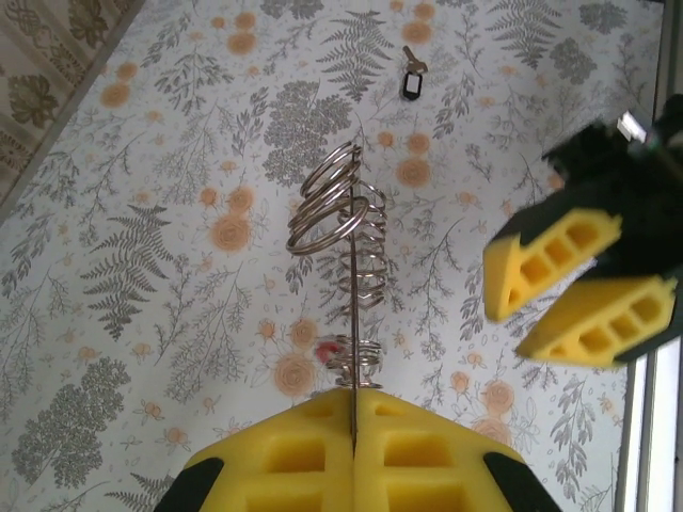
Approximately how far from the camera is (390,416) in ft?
0.25

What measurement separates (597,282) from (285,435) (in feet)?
0.60

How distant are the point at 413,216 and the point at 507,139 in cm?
15.3

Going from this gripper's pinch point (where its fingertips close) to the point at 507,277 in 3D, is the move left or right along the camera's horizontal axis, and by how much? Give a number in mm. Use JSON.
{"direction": "right", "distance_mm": 68}

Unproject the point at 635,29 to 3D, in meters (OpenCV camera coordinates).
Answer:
(0.381, -0.298, 0.540)

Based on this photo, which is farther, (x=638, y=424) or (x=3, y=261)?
(x=3, y=261)

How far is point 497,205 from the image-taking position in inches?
18.32

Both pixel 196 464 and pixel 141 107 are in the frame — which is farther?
pixel 141 107

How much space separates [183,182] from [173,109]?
0.11 m

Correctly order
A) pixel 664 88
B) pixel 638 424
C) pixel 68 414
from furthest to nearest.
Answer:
pixel 664 88, pixel 68 414, pixel 638 424

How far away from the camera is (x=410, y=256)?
450 mm

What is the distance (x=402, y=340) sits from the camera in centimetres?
42.0

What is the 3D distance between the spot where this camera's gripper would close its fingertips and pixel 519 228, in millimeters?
126

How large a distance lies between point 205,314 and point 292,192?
0.548ft

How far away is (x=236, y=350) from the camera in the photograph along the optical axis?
1.395ft

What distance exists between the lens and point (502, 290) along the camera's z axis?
0.590 ft

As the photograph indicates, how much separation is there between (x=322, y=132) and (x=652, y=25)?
18.01 inches

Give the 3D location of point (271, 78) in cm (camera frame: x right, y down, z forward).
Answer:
(-9.7, -23.4, 54.3)

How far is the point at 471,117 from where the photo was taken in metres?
0.51

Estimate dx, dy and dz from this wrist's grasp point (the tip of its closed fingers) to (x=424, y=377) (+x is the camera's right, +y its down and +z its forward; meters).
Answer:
(0.076, 0.084, 0.313)

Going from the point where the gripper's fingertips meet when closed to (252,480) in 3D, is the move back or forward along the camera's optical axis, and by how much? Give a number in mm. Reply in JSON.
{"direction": "back", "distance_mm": 34}

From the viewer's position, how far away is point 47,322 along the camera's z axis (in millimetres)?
445

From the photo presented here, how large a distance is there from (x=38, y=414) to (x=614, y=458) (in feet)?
1.82

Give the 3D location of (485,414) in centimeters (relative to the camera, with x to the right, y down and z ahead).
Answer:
(13.3, 15.0, 39.2)

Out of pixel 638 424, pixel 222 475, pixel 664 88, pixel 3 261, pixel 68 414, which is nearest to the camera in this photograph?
pixel 222 475

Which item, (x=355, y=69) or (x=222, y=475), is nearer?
(x=222, y=475)

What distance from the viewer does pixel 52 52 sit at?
533mm
